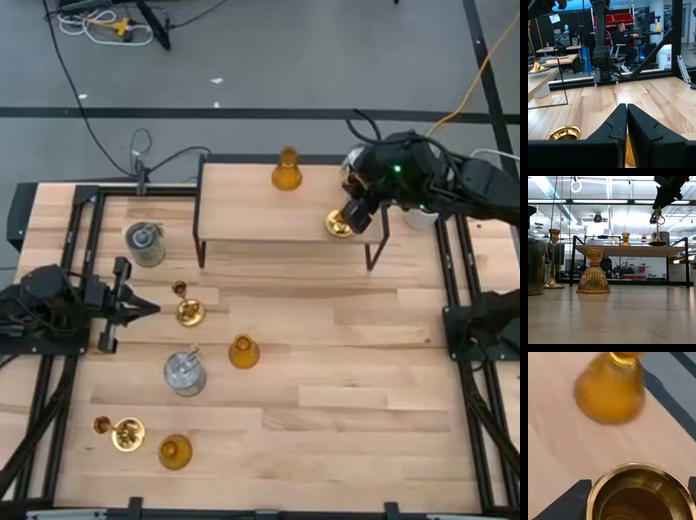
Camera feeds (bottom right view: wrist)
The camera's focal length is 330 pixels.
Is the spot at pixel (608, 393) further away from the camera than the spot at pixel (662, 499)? yes
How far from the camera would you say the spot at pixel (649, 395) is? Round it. ~13 in
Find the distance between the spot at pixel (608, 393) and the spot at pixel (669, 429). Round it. ~3 in
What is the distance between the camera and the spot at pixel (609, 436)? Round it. ~12 in
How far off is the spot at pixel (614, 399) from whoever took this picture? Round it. ~12 in
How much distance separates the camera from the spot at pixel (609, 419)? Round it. ~12 in
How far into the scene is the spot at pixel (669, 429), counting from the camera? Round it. ~13 in
